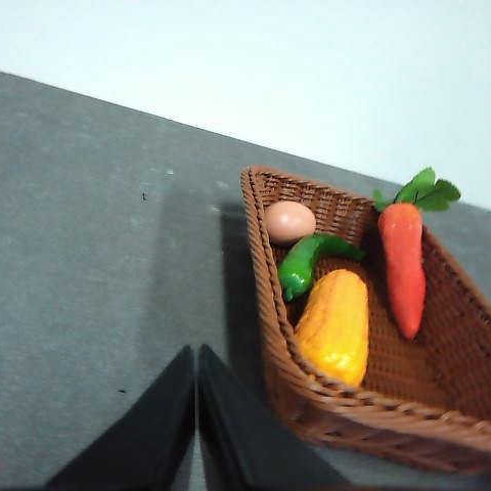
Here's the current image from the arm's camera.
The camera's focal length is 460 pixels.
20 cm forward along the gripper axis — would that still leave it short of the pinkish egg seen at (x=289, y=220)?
Yes.
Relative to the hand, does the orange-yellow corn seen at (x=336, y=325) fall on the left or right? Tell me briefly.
The orange-yellow corn seen at (x=336, y=325)? right.
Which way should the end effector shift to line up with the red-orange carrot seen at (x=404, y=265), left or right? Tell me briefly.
Right, no doubt.
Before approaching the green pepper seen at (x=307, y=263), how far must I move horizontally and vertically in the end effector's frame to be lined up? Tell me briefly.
Shift 8.8 cm right and 7.3 cm down.
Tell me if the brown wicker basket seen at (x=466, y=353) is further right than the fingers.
Yes.
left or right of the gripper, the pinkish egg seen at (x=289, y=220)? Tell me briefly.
Right, as far as I can tell.
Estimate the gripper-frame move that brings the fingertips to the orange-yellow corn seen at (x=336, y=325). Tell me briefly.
It's 8.5 cm right, 7.6 cm down and 14.7 cm forward.
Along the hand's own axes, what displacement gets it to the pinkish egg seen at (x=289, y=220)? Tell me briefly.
It's 8.5 cm right, 5.8 cm down and 30.8 cm forward.
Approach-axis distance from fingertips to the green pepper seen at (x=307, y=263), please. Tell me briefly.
24.1 cm forward.
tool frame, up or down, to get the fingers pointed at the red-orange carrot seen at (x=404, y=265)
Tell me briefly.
Move the gripper down.
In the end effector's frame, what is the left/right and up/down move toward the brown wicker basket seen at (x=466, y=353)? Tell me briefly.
It's 19.7 cm right and 12.3 cm down.
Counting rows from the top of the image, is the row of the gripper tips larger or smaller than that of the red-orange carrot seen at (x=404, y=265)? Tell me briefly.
The row number is larger for the gripper tips.
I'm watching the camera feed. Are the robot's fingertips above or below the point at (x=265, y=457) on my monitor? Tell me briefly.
The robot's fingertips appear above the point at (x=265, y=457) in the picture.
